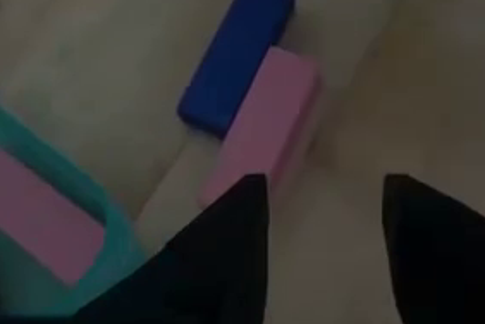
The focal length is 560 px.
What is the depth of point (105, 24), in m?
0.271
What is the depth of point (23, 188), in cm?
22.3
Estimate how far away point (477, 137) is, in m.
0.232
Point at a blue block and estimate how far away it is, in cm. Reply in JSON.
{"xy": [255, 23], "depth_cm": 24.7}
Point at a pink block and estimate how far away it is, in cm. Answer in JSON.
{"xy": [52, 228], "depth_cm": 21.6}
